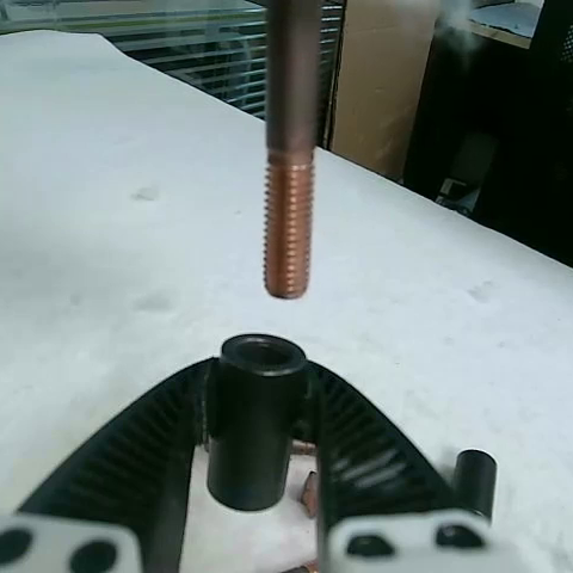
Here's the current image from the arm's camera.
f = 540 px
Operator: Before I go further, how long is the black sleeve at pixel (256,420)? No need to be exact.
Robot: About 0.04 meters.
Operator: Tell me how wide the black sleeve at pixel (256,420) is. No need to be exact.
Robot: About 0.02 meters.
